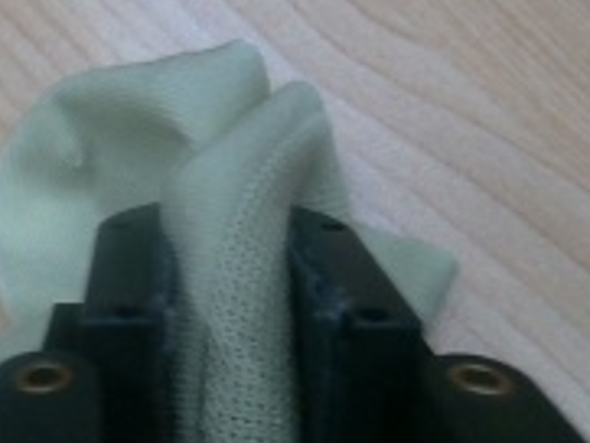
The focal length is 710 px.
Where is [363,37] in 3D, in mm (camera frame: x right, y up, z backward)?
(12, 35, -142)

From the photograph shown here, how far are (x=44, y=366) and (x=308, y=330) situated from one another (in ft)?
0.10

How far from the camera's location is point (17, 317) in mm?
96

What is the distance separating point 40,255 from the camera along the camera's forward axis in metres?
0.10

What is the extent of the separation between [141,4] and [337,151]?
48 millimetres

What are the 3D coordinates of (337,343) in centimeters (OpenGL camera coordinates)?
(0.4, -1.2, -7.3)

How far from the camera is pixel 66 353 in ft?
0.22

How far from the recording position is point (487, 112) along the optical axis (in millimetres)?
140

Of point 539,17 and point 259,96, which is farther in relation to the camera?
point 539,17

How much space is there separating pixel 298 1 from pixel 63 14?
0.05 m

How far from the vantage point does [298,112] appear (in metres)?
0.10

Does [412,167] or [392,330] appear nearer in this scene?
[392,330]

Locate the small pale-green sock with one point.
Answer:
(145, 154)

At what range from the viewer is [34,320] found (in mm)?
94

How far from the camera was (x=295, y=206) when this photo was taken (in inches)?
3.71

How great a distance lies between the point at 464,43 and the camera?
14.5 centimetres

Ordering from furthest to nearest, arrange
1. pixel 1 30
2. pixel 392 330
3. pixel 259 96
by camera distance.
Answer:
pixel 1 30 → pixel 259 96 → pixel 392 330
